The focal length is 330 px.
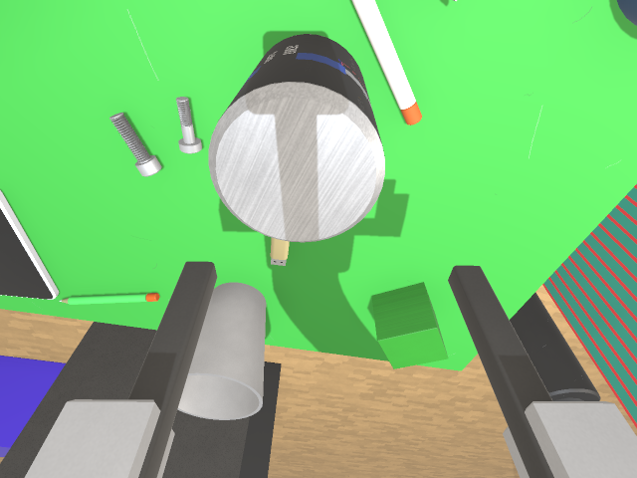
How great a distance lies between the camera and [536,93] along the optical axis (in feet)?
0.711

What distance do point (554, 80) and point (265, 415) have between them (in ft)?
5.766

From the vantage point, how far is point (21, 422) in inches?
65.23

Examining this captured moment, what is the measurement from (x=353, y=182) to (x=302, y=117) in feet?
0.111

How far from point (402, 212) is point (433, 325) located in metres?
0.104

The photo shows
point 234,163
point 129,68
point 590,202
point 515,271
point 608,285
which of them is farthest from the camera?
point 608,285

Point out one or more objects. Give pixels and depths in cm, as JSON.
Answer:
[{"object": "plug", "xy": [279, 252], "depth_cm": 30.2}, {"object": "cube", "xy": [408, 327], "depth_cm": 30.3}, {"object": "pen", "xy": [388, 59], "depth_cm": 19.7}, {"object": "cup", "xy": [228, 357], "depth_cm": 26.9}, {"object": "can", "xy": [300, 143], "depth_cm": 12.8}, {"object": "bolt", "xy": [187, 127], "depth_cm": 22.7}]

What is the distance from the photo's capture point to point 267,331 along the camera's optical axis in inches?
15.51

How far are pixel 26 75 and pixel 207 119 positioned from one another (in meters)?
0.117

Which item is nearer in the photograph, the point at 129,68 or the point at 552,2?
the point at 552,2

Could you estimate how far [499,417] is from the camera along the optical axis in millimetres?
2210

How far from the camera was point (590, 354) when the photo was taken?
0.520 metres

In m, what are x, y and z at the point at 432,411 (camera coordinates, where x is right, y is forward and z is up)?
(0.746, 2.181, -1.130)

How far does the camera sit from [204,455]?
3.882 feet

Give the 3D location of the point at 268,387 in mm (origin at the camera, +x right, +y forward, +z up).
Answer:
(-261, 1729, -772)

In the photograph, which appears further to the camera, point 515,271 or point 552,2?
point 515,271

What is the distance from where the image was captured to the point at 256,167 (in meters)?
0.135

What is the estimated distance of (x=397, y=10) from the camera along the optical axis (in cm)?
19.1
